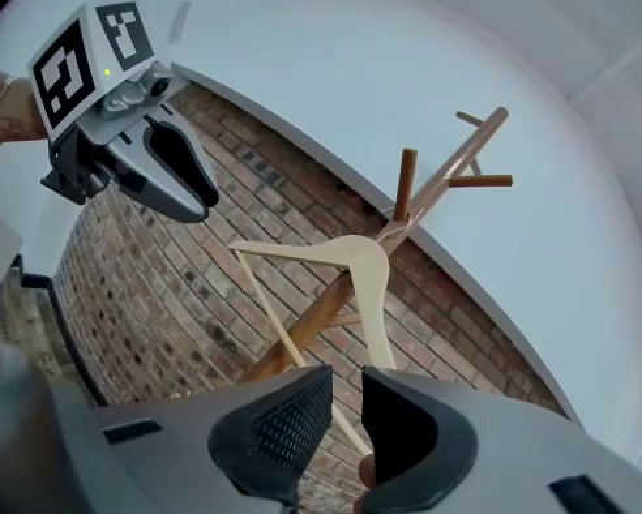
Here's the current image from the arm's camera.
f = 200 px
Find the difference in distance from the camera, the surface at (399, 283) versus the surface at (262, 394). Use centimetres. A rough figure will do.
47cm.

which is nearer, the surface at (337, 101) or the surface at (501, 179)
The surface at (501, 179).

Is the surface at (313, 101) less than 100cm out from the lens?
Yep.

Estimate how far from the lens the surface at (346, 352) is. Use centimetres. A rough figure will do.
52cm.

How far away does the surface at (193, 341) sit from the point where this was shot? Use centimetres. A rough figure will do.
56cm.

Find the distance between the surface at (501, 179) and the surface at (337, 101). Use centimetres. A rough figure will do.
51cm.

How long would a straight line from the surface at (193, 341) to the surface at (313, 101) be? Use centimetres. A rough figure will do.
81cm.

